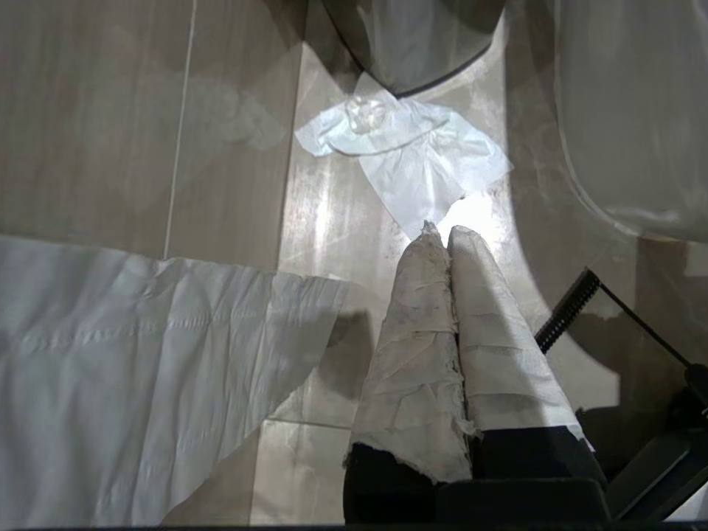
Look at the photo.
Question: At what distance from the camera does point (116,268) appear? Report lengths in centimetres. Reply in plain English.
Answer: In this image, the depth of point (116,268) is roughly 12.8 centimetres.

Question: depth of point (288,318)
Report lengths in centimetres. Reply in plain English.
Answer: The z-distance from the camera to point (288,318) is 31.6 centimetres.

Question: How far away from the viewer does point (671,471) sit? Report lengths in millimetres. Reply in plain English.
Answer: The range from the camera to point (671,471) is 354 millimetres.

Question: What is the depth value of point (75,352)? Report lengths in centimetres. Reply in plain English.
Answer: The distance from the camera to point (75,352) is 12.1 centimetres.

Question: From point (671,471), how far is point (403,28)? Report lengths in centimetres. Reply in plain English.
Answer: The direct distance between point (671,471) and point (403,28) works out to 45.8 centimetres.

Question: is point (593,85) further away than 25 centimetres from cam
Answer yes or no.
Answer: yes

